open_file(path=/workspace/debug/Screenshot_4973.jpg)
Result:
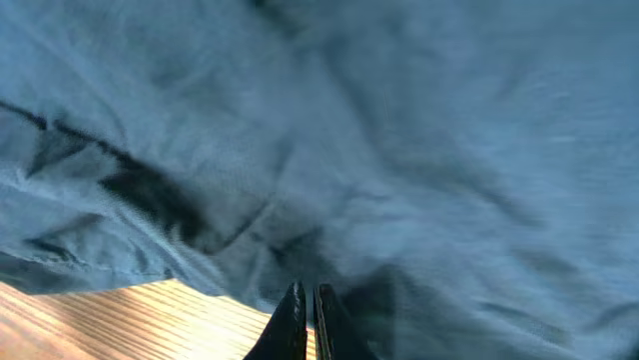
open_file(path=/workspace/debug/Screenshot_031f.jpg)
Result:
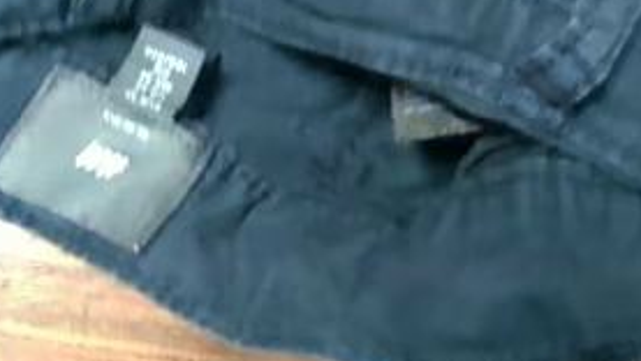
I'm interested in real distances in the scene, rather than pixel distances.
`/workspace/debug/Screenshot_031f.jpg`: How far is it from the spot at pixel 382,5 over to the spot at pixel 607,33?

5 cm.

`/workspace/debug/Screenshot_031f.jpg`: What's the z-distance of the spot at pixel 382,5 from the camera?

15 cm.

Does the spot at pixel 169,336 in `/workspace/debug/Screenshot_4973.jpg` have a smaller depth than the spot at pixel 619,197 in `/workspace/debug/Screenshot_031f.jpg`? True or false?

False.

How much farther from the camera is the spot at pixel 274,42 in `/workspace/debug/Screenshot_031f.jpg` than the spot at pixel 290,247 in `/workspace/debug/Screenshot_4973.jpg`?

3 cm.

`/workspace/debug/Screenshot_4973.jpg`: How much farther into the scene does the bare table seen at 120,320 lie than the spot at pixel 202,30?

12 cm.

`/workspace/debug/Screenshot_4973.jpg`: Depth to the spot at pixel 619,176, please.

10 cm.

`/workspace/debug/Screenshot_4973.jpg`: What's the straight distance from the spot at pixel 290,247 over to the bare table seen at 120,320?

19 cm.

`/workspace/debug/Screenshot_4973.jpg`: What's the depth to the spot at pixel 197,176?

15 cm.

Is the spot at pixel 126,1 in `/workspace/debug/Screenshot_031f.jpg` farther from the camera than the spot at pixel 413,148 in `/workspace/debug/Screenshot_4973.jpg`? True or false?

True.

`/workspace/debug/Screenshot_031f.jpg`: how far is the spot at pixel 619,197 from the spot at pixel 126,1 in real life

11 cm.

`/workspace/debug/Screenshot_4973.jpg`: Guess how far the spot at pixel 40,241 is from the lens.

21 cm.

